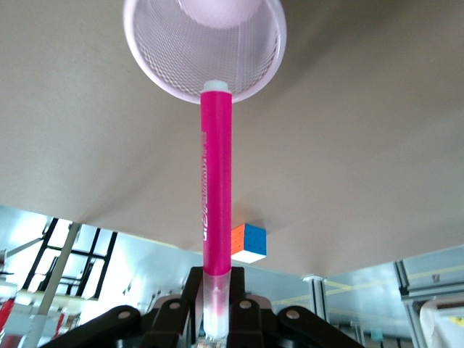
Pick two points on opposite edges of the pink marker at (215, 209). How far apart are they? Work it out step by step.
Physical size ≈ 1.4 cm
Edge pixels: (202, 209), (230, 209)
Size in pixels = 230 - 202 = 28 px
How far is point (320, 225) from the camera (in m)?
0.583
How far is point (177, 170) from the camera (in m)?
0.424
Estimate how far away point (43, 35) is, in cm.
24.8
